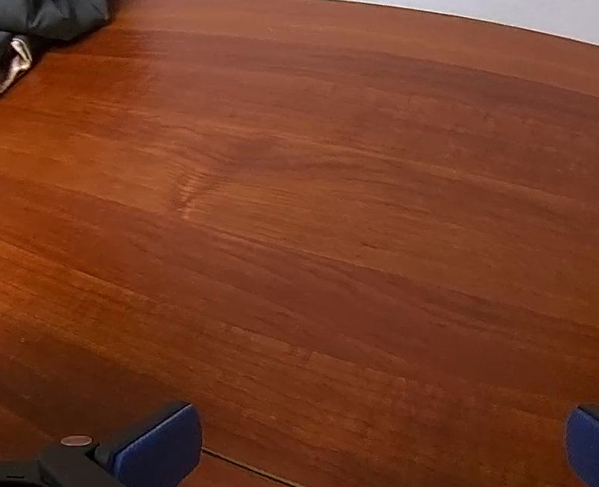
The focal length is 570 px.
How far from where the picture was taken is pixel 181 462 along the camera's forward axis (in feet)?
0.368

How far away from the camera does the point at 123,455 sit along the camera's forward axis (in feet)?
0.297

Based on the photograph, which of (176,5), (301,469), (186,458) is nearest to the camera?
(186,458)

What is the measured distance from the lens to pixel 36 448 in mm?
270

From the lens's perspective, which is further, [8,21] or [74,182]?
[8,21]

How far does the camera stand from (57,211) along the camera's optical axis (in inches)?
15.81

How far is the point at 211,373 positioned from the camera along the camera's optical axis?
11.50 inches

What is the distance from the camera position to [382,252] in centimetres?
33.6

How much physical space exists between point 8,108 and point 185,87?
0.678 feet

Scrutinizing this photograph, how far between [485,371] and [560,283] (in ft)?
0.251

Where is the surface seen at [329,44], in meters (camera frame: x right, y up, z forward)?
(0.025, 0.192, 0.519)

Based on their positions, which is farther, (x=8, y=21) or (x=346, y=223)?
(x=8, y=21)

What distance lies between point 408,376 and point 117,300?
0.180 meters

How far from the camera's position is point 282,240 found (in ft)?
1.153

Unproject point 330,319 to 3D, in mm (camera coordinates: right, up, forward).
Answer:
(17, -42, 308)

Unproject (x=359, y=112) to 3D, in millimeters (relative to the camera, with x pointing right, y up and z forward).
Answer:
(46, 104, 436)

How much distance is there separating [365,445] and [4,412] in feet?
0.683

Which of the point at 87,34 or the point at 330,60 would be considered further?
the point at 87,34

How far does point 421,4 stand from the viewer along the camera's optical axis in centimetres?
55.2

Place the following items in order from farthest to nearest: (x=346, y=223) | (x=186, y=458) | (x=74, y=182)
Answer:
(x=74, y=182), (x=346, y=223), (x=186, y=458)

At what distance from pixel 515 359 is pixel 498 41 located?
0.351 m

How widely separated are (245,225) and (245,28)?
0.965 ft

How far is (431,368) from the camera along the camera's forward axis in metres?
0.278
